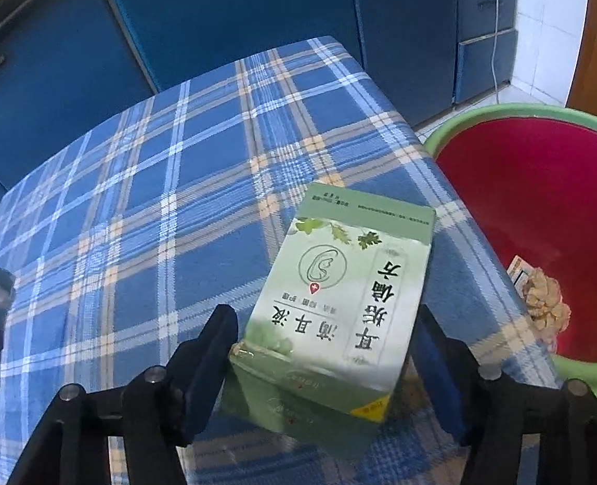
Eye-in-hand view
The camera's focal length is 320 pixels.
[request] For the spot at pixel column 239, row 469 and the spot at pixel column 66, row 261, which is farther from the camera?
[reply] My answer is the spot at pixel column 66, row 261.
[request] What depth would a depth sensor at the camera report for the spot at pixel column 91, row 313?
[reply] Approximately 17.2 cm.
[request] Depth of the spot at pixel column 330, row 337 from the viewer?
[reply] Looks like 10.3 cm.
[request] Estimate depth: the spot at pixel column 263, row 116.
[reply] Maybe 23.3 cm.
